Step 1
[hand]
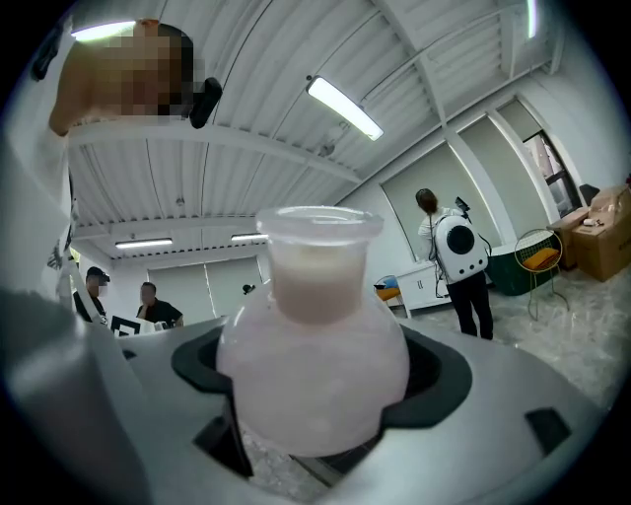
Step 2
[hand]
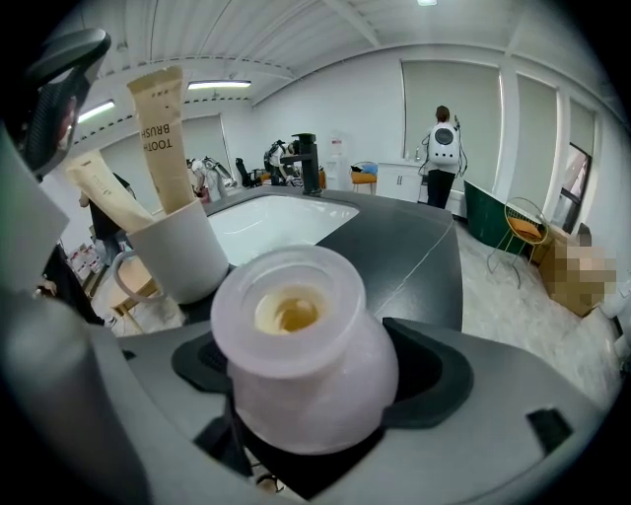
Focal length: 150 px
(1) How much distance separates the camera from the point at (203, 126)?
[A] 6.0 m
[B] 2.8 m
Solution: [B] 2.8 m
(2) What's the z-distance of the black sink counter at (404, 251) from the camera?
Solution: 0.2 m.
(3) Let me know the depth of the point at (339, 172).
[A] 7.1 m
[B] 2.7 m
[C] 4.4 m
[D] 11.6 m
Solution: [B] 2.7 m
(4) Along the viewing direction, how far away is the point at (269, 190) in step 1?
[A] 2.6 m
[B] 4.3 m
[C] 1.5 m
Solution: [A] 2.6 m
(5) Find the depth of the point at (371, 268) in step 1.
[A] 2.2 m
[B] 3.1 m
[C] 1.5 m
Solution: [B] 3.1 m
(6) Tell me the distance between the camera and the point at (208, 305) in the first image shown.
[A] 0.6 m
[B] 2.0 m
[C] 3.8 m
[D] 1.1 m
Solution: [C] 3.8 m
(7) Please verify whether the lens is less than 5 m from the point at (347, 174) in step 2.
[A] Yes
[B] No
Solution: [A] Yes
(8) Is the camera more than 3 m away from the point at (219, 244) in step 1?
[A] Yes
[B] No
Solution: [A] Yes
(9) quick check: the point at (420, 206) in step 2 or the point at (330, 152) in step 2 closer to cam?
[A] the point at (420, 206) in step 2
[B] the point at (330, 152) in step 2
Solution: [A] the point at (420, 206) in step 2
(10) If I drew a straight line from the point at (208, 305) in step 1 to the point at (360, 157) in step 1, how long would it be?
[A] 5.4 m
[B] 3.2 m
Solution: [A] 5.4 m
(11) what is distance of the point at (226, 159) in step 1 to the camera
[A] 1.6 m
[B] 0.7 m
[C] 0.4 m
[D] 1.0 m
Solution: [A] 1.6 m
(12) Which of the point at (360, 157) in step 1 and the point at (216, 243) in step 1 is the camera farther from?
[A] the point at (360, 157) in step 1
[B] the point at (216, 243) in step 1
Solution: [B] the point at (216, 243) in step 1
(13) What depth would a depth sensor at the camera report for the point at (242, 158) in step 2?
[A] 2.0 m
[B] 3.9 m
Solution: [B] 3.9 m
